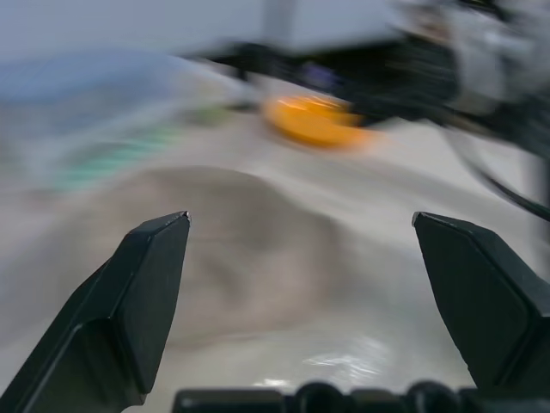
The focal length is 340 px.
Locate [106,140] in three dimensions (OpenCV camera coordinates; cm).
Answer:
(-21.8, -8.6, 44.0)

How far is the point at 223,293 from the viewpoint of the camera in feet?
0.971

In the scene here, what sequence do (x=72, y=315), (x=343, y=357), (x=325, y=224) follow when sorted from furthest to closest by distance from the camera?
(x=325, y=224) > (x=343, y=357) > (x=72, y=315)

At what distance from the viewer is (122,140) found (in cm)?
46.3

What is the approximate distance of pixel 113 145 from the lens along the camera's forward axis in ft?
1.484

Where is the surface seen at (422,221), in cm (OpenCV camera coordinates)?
(4.4, 0.4, 10.0)

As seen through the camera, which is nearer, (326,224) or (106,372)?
(106,372)

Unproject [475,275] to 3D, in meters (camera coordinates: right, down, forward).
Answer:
(0.043, 0.015, 0.072)

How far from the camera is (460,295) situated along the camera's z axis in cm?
7.8

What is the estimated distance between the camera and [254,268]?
0.324m

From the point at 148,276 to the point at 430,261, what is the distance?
73mm

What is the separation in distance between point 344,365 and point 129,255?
24.5 centimetres

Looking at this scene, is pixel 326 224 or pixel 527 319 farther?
pixel 326 224

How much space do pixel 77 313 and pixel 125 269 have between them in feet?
0.036

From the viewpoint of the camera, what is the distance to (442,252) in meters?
0.087

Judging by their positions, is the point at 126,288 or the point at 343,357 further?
the point at 343,357

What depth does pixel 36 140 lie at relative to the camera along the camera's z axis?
351 mm

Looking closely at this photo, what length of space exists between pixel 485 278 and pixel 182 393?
0.201ft

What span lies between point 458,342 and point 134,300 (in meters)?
0.073

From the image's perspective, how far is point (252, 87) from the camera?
58.3 centimetres

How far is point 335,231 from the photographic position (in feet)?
1.259

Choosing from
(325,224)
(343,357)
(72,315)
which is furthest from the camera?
(325,224)
